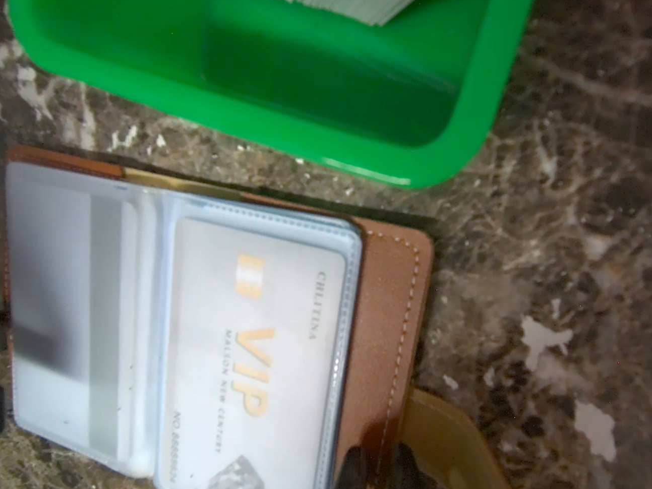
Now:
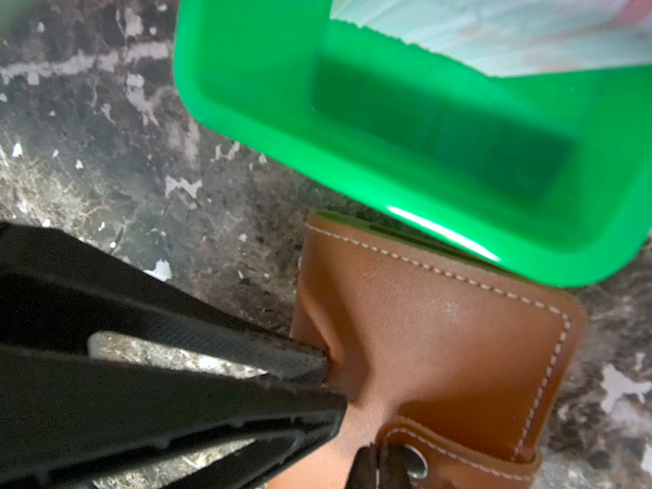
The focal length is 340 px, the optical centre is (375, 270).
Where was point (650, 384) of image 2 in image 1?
[570, 333]
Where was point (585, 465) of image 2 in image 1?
[519, 434]
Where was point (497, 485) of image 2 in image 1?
moved
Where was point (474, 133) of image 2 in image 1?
[367, 88]
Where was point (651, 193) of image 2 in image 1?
[490, 66]
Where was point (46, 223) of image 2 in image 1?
out of view
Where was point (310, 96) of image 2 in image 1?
[202, 67]
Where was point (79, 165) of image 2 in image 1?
out of view
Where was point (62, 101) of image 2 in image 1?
out of view
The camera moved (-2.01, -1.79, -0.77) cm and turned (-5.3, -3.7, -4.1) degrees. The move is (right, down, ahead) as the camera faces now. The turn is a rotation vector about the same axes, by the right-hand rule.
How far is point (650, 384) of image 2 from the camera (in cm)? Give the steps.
In image 1: (570, 333)
Lens distortion: small, but non-square pixels can throw off triangulation
Depth by eye ≈ 8.9 cm
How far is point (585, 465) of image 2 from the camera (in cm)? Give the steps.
In image 1: (519, 434)
Lens distortion: small, but non-square pixels can throw off triangulation
Depth by eye ≈ 9.9 cm
